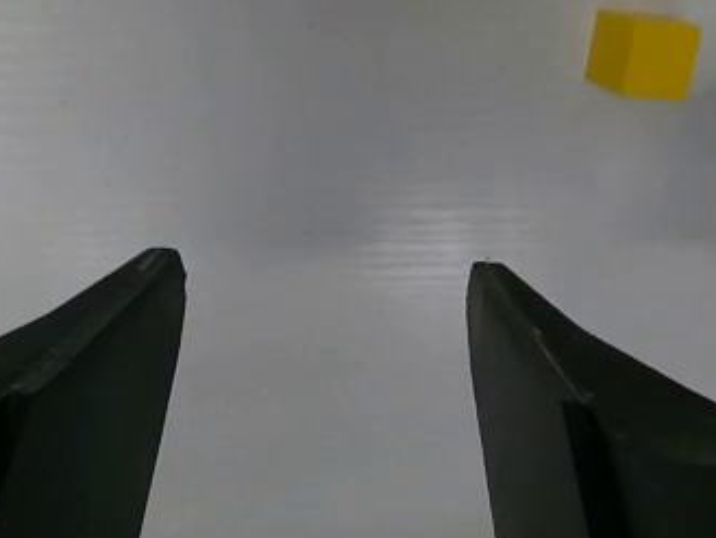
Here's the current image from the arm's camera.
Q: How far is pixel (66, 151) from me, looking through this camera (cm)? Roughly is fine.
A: 26 cm
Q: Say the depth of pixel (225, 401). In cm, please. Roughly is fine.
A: 32 cm
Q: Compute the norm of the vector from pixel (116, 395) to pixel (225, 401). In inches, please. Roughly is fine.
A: 8 in
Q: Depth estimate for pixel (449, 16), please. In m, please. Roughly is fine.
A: 0.27 m
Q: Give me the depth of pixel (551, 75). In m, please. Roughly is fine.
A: 0.29 m
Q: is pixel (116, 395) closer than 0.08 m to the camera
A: No
